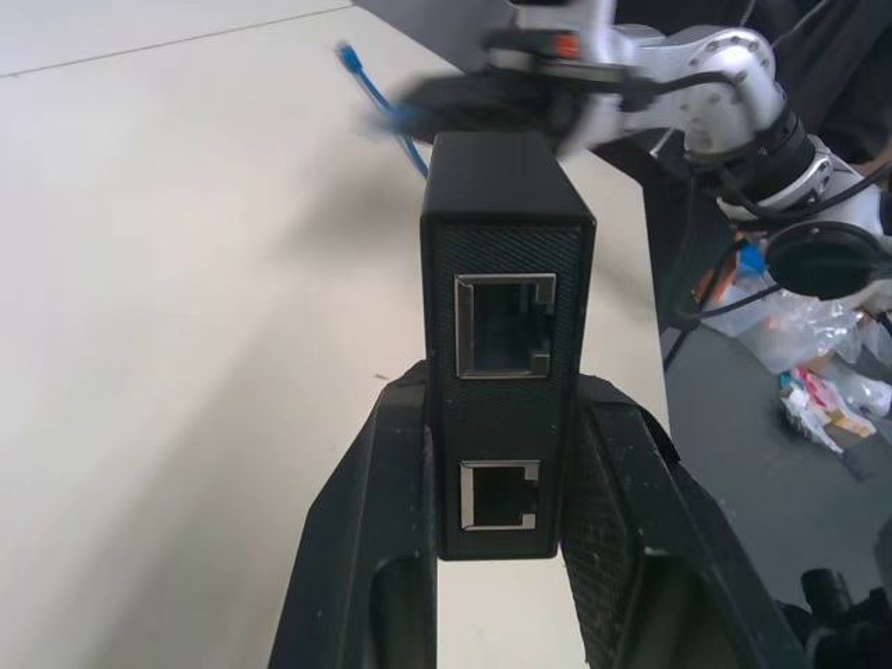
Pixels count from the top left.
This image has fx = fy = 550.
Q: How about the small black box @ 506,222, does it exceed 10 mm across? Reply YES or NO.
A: YES
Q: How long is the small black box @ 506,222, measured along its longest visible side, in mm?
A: Approx. 74 mm
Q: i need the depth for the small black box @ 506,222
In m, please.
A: Approx. 0.07 m
